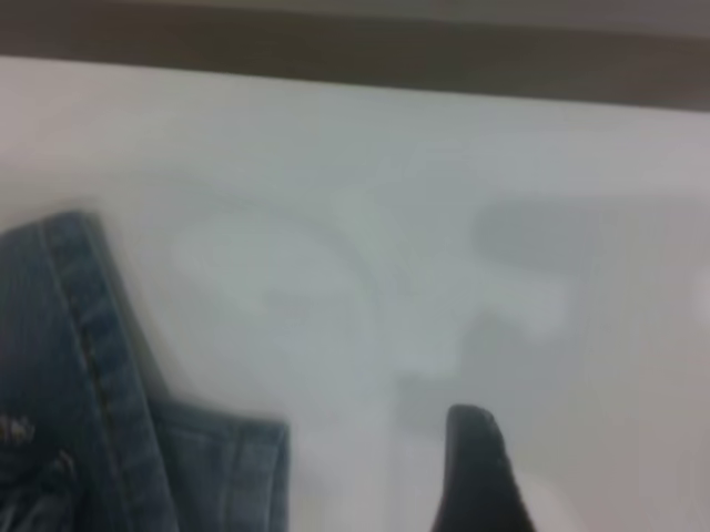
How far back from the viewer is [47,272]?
314mm

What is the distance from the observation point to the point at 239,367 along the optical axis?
308mm

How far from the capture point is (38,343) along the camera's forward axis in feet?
1.01

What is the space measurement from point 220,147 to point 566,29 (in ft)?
0.56

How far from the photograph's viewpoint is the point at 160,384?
0.31 m

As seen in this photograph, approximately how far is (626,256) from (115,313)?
0.23 m

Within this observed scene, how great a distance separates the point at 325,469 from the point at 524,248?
132 millimetres

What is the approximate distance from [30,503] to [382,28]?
26.7 centimetres

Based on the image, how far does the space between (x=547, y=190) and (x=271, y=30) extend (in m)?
0.15

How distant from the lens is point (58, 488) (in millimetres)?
297

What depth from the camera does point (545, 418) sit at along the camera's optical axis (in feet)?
0.97

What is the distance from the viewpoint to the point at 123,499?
0.980ft

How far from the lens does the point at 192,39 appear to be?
1.082 ft

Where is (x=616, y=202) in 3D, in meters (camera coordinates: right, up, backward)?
(0.117, 0.031, -0.299)

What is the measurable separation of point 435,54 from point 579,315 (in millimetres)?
138

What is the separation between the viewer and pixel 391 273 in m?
0.31

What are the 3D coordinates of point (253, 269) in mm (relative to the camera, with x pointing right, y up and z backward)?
(-44, 1, -311)

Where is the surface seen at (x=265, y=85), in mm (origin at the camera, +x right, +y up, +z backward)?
(-39, 87, -317)
